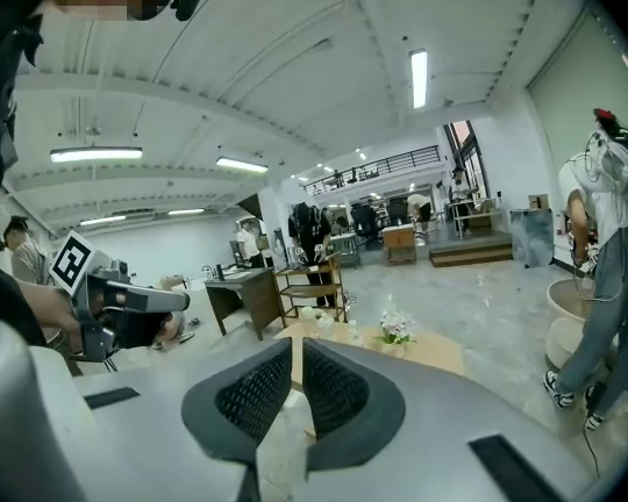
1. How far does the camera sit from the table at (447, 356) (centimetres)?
about 57.5 centimetres
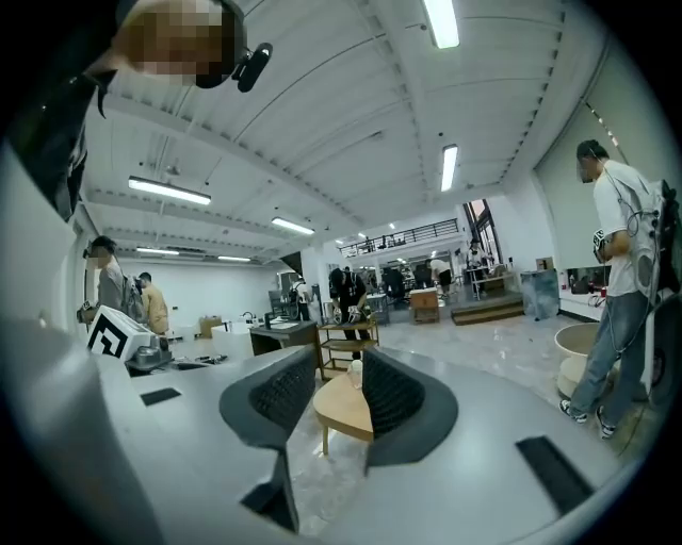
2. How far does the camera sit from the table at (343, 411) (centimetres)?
about 69.2 centimetres
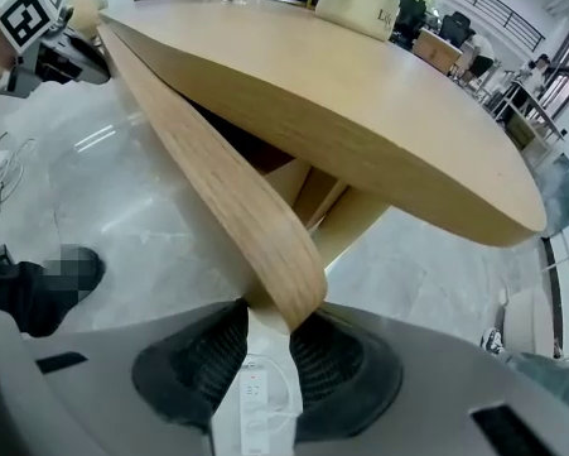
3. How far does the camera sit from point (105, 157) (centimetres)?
about 48.1 centimetres
